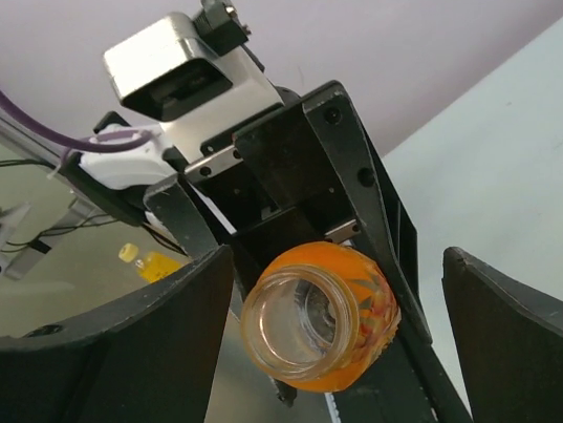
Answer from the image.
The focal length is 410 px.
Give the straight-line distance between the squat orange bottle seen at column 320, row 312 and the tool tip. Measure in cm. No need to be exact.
roughly 3 centimetres

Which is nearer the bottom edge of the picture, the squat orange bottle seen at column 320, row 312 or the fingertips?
the squat orange bottle seen at column 320, row 312

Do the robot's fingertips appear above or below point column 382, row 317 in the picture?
above

